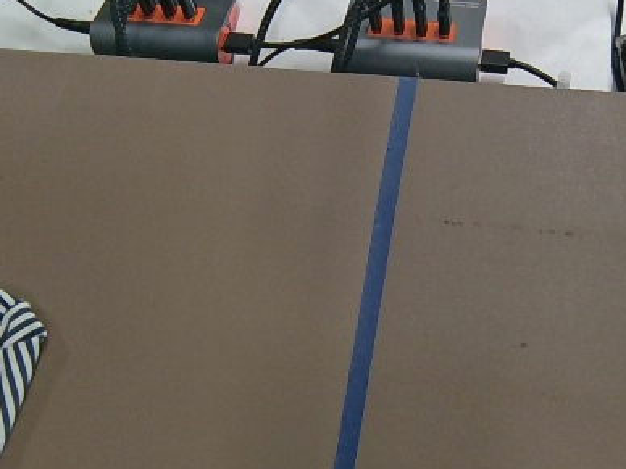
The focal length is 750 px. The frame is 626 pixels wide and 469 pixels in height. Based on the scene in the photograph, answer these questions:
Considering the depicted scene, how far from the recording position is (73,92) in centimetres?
44.0

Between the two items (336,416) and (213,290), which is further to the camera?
(213,290)

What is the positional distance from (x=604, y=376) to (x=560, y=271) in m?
0.054

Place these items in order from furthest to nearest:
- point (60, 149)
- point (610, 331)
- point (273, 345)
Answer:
point (60, 149), point (273, 345), point (610, 331)

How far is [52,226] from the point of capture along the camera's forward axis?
16.44 inches

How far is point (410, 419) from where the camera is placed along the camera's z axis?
1.137 ft

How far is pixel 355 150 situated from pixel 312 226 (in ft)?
0.153

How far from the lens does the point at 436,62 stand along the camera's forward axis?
18.85 inches

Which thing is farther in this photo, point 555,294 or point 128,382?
point 128,382

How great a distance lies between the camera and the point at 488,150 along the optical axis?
0.379 m

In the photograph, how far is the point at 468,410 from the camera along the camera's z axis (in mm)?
342

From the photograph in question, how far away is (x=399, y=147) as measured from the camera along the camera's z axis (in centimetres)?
39.0

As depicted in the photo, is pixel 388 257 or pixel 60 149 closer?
pixel 388 257

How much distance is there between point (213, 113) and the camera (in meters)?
0.418

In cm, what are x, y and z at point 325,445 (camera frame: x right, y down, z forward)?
(0.6, 10.0, 35.1)

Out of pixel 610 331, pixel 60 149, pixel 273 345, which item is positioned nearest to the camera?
pixel 610 331

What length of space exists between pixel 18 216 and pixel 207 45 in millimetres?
174

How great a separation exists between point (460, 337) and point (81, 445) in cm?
19.4

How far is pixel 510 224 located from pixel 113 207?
0.690 feet

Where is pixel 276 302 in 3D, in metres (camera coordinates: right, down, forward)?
(-0.018, 0.034, 0.378)

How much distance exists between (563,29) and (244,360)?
0.316 metres

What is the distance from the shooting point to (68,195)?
16.58 inches

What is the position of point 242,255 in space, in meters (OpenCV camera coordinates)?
(-0.036, 0.011, 0.390)
